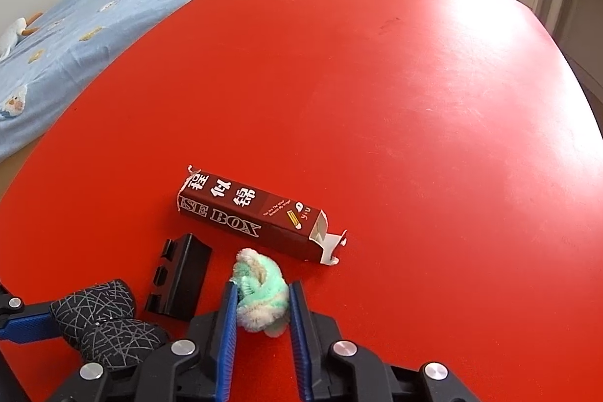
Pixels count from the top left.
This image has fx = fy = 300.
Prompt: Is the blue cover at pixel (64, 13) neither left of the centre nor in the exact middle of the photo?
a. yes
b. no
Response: b.

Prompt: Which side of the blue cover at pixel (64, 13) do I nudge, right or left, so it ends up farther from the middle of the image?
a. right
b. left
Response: a.

